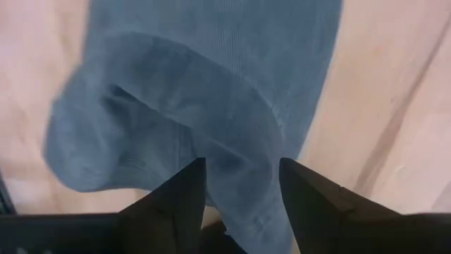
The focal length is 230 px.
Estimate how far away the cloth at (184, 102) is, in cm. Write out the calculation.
True size: about 16.5 cm
Endpoints: (69, 78), (308, 129)
Size in the image = sqrt((308 - 69)^2 + (129 - 78)^2) = 244 px
Distance from the camera = focal length * true size / size in the image = 230 * 16.5 / 244 = 15.6 cm
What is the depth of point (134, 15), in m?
0.127
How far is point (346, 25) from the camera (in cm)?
12.2
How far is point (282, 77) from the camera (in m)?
0.133
